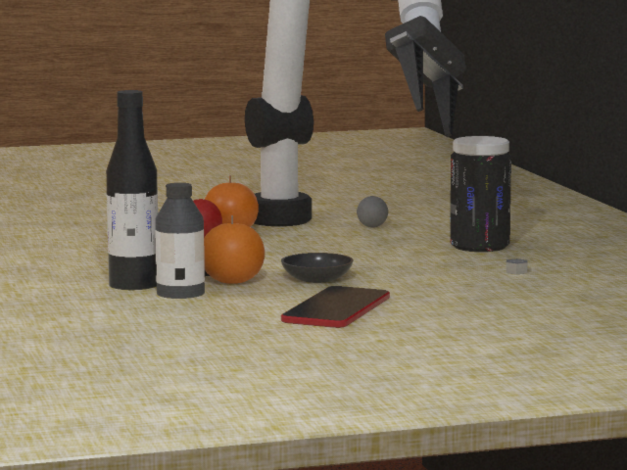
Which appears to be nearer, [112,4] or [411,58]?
[411,58]

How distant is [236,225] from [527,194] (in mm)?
712

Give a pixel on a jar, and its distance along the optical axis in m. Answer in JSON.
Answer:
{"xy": [480, 194], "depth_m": 2.536}

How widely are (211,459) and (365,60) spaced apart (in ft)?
11.725

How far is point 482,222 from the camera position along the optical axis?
254.3 cm

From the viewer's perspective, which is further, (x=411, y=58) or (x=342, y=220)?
(x=342, y=220)

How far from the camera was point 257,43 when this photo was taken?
521.9 cm

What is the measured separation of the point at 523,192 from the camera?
2.971m

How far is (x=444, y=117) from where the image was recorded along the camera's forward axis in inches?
93.51

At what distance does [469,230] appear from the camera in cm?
254.9

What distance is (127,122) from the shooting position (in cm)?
233.1

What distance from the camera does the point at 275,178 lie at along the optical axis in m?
2.727

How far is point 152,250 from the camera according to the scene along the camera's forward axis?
235.8 centimetres

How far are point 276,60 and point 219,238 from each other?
405 mm

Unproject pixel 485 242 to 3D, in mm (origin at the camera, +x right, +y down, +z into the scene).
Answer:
(219, 9, 2549)

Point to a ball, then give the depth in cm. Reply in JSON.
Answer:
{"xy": [372, 211], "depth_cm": 269.2}

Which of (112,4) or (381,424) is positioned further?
(112,4)

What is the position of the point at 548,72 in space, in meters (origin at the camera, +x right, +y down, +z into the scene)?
(0.359, -0.248, 3.060)

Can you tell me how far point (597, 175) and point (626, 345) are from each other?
839 millimetres
